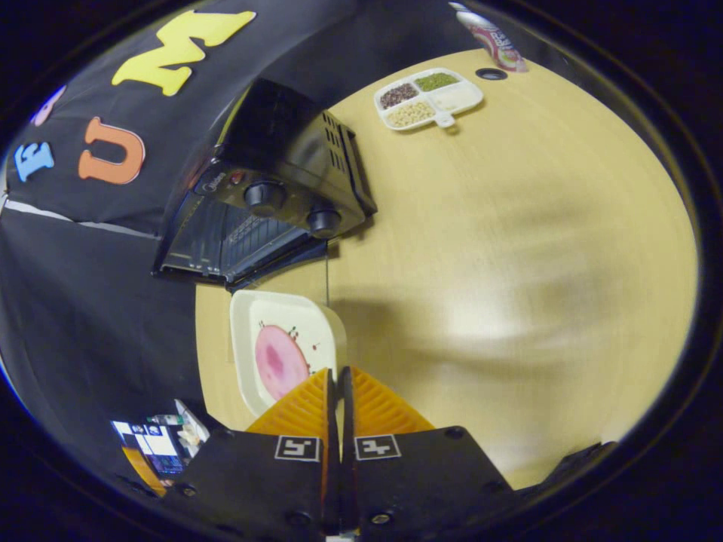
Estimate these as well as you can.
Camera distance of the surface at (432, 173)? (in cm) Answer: 26 centimetres
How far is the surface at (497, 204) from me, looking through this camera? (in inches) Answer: 8 inches
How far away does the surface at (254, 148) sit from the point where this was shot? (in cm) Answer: 16 centimetres
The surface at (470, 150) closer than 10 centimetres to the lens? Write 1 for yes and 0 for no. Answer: 0
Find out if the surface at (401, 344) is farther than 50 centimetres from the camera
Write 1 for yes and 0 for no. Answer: 0
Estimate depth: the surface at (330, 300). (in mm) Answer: 318 millimetres
